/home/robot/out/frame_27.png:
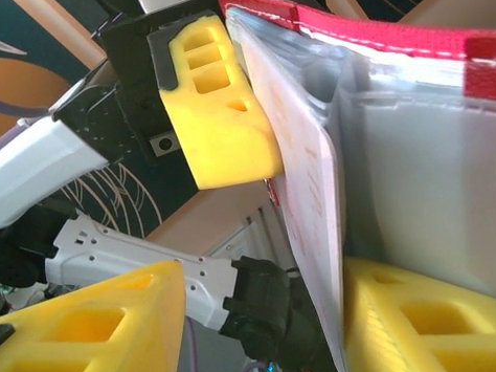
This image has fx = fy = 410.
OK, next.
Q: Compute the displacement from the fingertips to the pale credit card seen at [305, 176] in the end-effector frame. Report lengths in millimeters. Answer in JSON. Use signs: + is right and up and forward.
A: {"right_mm": 9, "up_mm": 28, "forward_mm": 0}
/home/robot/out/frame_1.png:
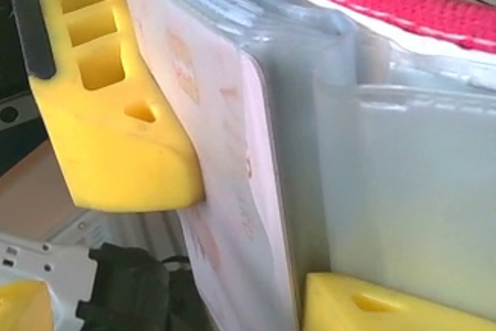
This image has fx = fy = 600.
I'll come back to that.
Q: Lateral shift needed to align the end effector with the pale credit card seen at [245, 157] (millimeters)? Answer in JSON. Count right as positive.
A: {"right_mm": 10}
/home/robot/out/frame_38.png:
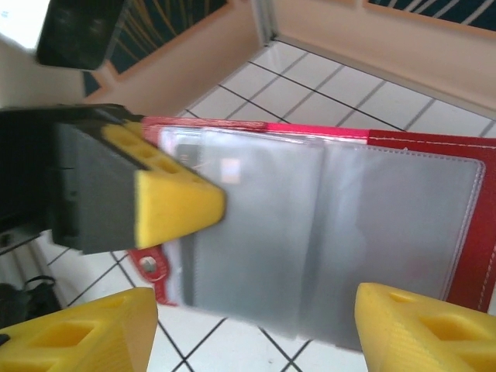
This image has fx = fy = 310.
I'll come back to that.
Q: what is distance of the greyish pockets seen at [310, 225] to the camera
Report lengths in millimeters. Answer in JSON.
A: {"value_mm": 132}
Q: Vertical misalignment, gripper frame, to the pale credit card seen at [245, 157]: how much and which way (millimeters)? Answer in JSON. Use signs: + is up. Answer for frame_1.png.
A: {"up_mm": 25}
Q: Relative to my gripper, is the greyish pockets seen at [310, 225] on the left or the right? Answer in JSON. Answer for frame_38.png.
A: {"value": "right"}
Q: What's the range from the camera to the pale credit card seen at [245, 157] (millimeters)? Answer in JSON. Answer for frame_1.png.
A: {"value_mm": 86}
